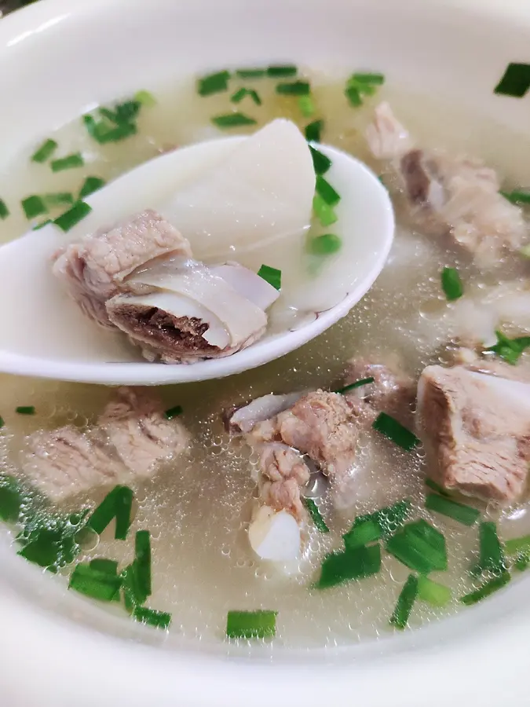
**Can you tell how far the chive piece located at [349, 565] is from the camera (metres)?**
0.118 metres

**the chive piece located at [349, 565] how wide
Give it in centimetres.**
0.5 centimetres

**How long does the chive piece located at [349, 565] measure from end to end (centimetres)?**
1.2 centimetres

